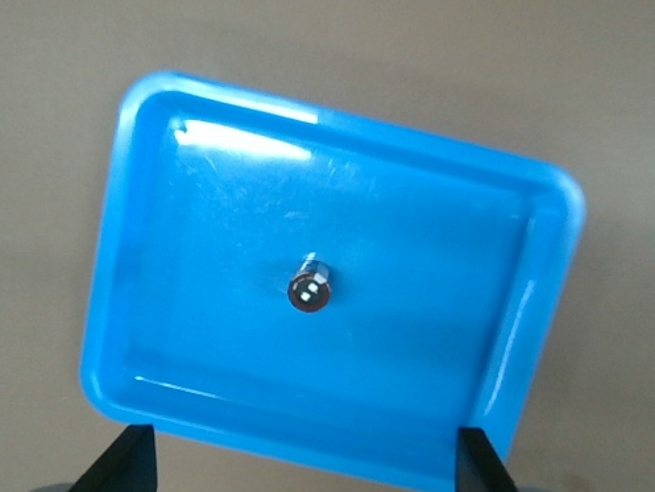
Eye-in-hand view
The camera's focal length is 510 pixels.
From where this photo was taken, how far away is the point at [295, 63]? ~37.4 cm.
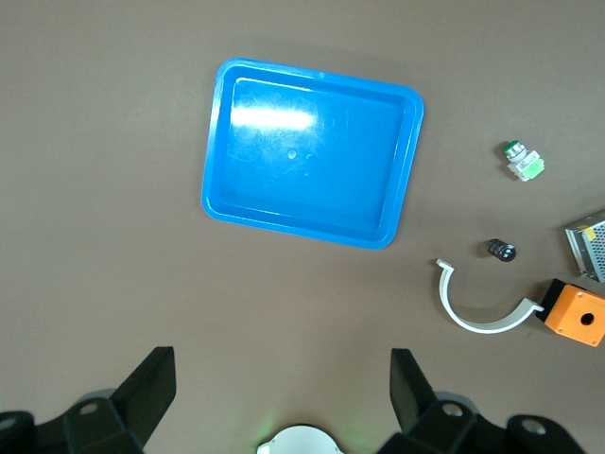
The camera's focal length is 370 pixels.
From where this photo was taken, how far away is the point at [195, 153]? ~63.2 cm.
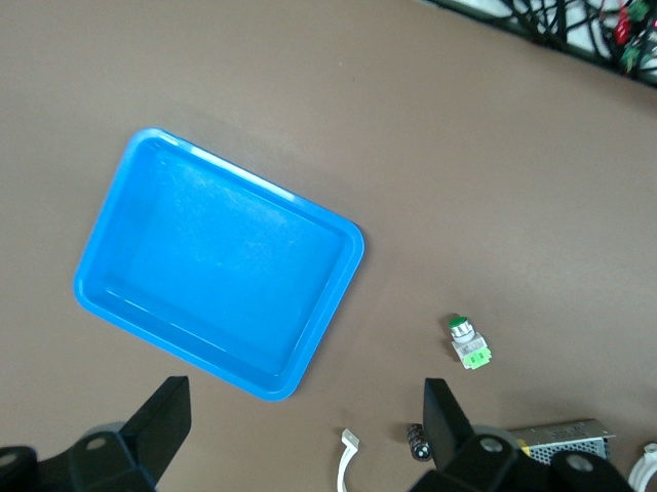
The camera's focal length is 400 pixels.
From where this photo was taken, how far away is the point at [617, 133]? ~49.2 cm.
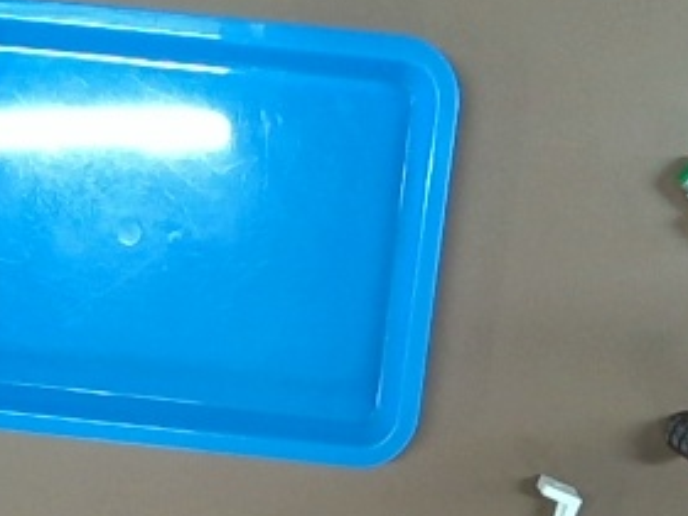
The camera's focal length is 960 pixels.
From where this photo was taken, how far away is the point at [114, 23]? ~57.7 cm.
